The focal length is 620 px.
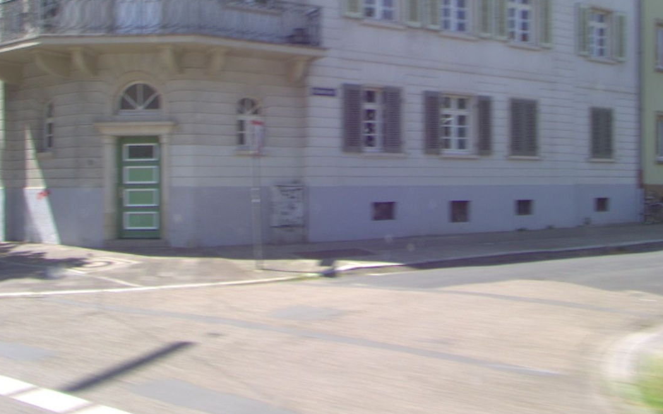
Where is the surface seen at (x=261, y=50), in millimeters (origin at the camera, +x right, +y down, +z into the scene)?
(-1529, -3358, 13764)

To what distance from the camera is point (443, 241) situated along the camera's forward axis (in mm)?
16085

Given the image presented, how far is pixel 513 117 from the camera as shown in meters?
18.4

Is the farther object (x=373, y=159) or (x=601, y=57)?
(x=601, y=57)

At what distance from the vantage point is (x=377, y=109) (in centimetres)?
1642

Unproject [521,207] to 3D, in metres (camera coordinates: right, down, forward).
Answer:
(5.91, 0.01, 18.88)

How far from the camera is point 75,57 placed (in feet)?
46.0

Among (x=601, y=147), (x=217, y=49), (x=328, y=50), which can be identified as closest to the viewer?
(x=217, y=49)

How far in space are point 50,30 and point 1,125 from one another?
3.62 metres

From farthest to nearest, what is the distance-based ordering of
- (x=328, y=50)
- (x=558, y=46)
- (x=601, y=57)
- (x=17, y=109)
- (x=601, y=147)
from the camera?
1. (x=601, y=57)
2. (x=601, y=147)
3. (x=558, y=46)
4. (x=17, y=109)
5. (x=328, y=50)

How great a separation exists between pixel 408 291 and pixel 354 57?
8187mm

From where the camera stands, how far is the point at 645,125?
852 inches

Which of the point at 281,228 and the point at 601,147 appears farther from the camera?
the point at 601,147

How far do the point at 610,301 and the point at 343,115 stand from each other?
887 cm

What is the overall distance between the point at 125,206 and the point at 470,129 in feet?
31.6

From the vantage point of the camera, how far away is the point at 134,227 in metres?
14.7

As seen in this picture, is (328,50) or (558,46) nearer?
(328,50)

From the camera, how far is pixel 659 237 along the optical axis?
17.6 meters

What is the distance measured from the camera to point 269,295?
30.8 ft

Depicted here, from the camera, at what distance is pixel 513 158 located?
18426 mm

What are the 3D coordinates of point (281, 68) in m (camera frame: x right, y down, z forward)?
(-1.20, -3.28, 15.17)

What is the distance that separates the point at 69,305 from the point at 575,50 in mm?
17300

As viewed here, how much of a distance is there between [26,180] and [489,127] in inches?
491
